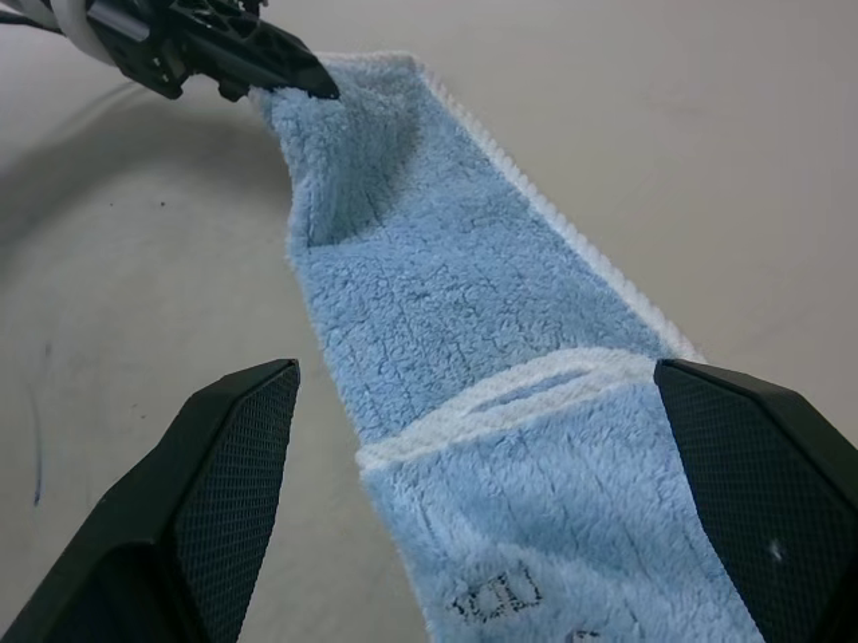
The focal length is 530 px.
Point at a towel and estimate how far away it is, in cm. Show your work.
Position in the image: (489, 347)
Edge pixels: (349, 413), (656, 311)
Size in pixels = √((656 − 349)² + (413 − 311)²) = 324 px
Actual size ≈ 11.4 cm
Depth = focal length × actual size ÷ size in pixels = 530 × 11.4 ÷ 324 = 18.6 cm
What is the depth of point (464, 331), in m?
0.19
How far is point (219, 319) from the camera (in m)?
0.22
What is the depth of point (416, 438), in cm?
15.7
